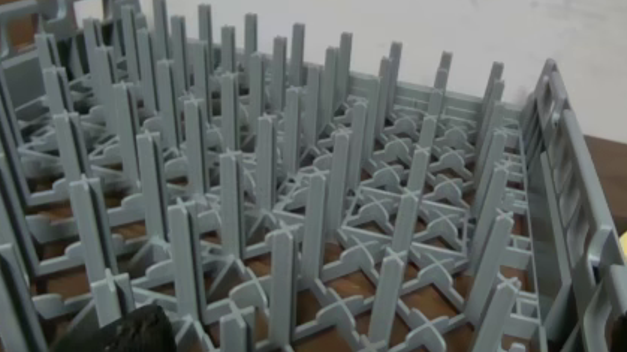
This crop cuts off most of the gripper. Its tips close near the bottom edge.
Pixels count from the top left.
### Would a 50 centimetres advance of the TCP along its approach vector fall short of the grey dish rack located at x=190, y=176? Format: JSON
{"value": false}

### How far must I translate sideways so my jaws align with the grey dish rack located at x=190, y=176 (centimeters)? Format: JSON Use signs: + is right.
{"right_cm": -14.9}

